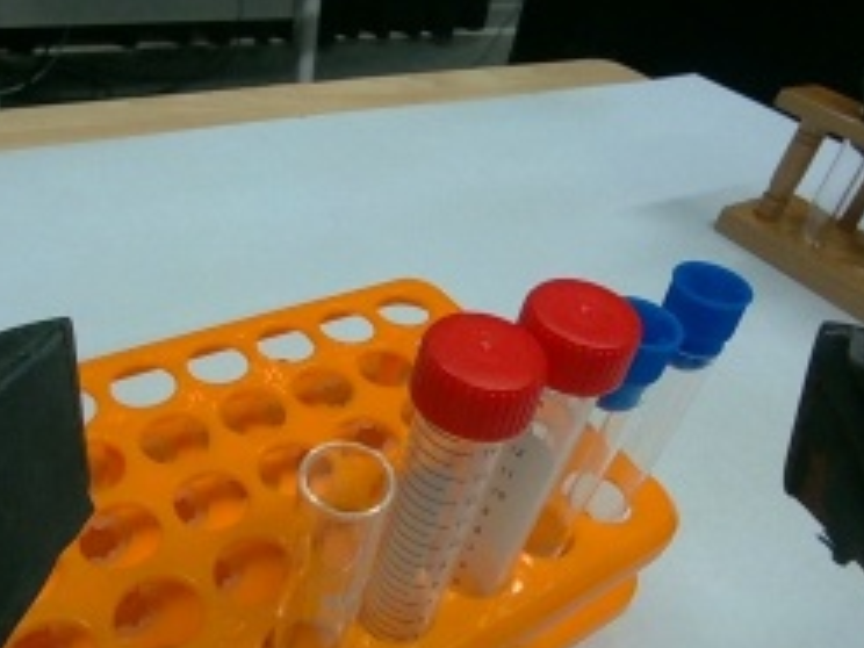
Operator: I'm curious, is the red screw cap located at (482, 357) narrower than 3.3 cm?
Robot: yes
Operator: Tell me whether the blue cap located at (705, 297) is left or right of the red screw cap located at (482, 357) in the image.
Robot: right
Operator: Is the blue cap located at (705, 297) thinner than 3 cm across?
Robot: yes
